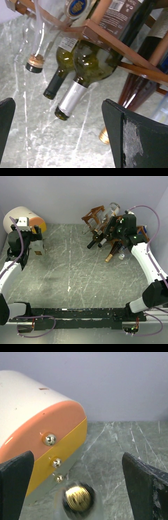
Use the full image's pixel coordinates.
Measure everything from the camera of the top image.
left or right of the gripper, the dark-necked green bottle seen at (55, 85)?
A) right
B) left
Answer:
B
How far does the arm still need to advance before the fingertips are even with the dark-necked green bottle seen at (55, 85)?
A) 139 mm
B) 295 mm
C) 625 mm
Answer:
A
